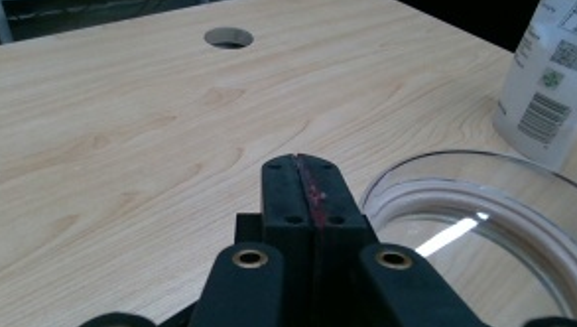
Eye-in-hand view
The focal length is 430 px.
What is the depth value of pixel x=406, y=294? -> 2.5 in
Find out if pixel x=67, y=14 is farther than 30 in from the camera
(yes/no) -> Yes
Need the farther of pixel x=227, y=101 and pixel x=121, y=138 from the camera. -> Pixel x=227, y=101
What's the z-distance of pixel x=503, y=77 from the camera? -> 16.9 in
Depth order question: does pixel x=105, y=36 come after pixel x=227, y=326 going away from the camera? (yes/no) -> Yes
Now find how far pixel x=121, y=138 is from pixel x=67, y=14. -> 59.8 in
